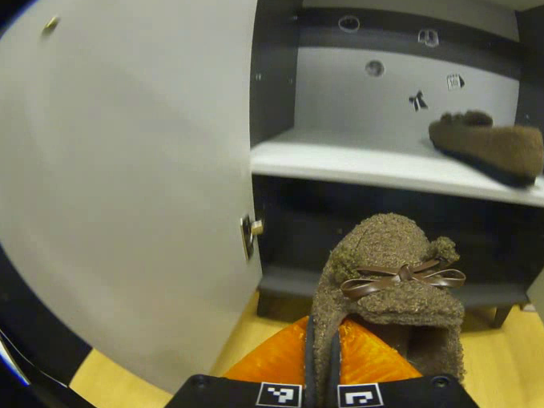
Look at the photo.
Query: Is distance camera to the spot at x=485, y=140 smaller than 21 in?
Result: Yes.
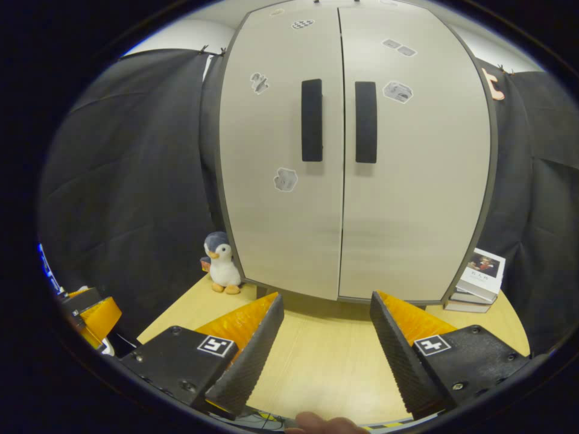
Query: Is distance camera to the cabinet @ x=352, y=181 smaller than 20 in?
Result: Yes.
